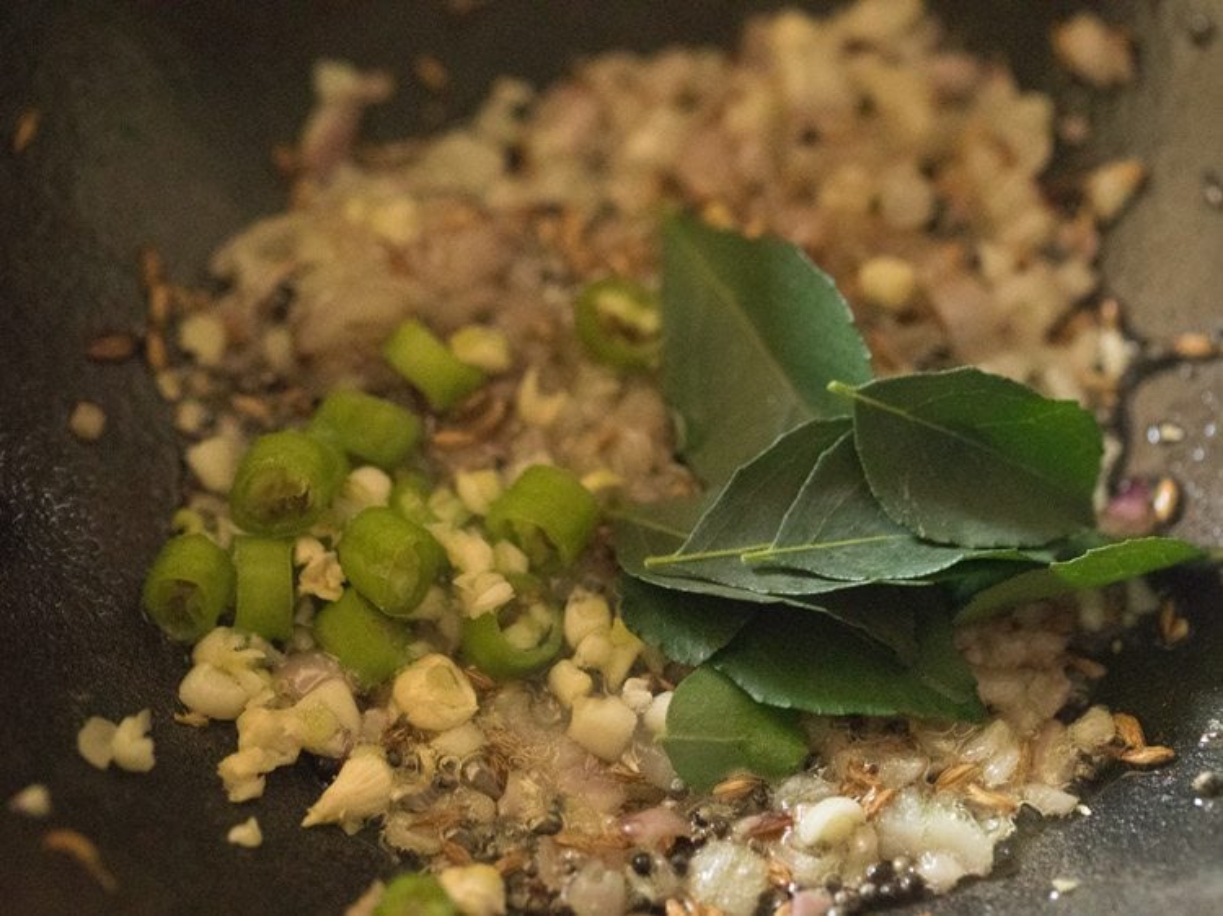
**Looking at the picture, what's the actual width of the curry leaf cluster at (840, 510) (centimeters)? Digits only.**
5.1

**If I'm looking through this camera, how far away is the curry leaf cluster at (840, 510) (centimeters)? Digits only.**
17.6

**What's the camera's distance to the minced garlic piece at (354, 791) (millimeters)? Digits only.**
169

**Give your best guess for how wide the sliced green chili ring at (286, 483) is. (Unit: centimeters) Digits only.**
1.1

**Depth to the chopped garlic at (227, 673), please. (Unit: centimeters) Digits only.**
17.5

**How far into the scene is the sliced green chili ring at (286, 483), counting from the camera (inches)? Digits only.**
7.0

